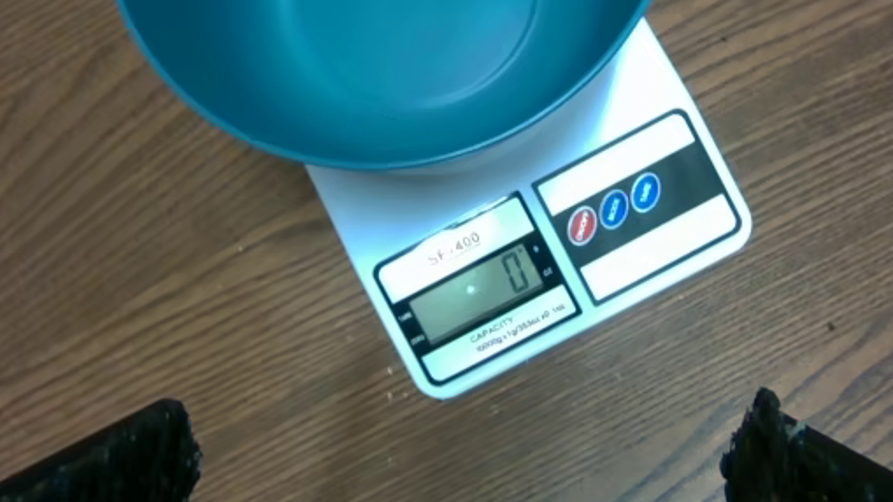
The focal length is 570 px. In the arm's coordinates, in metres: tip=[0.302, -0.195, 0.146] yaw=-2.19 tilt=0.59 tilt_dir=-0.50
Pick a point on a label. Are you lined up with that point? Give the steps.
Label: pixel (457, 246)
Going straight down, the gripper lands at: (497, 358)
Error right in the image ~ -0.016 m
Error up in the image ~ 0.045 m
Image right, in the arm's axes = (cos(yaw), sin(yaw)) = (cos(-2.19), sin(-2.19)) = (-0.580, -0.814)
Image up, in the arm's axes = (-sin(yaw), cos(yaw)) = (0.814, -0.580)
Move = error right * image right + error up * image up = -0.016 * (-0.580, -0.814) + 0.045 * (0.814, -0.580) = (0.046, -0.013) m
New position = tip + move = (0.302, -0.195) + (0.046, -0.013) = (0.348, -0.208) m
Distance to move = sqrt(0.046**2 + (-0.013)**2) = 0.048 m
Lined up (within 0.02 m)? 0.048 >= 0.02, so no
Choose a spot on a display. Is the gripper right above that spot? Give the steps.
Display: pixel (476, 295)
Going straight down, the gripper lands at: (497, 358)
Error right in the image ~ -0.009 m
Error up in the image ~ 0.026 m
Image right, in the arm's axes = (cos(yaw), sin(yaw)) = (cos(-2.19), sin(-2.19)) = (-0.580, -0.814)
Image up, in the arm's axes = (-sin(yaw), cos(yaw)) = (0.814, -0.580)
Move = error right * image right + error up * image up = -0.009 * (-0.580, -0.814) + 0.026 * (0.814, -0.580) = (0.026, -0.008) m
New position = tip + move = (0.302, -0.195) + (0.026, -0.008) = (0.328, -0.203) m
Distance to move = sqrt(0.026**2 + (-0.008)**2) = 0.027 m
Lined up (within 0.02 m)? 0.027 >= 0.02, so no
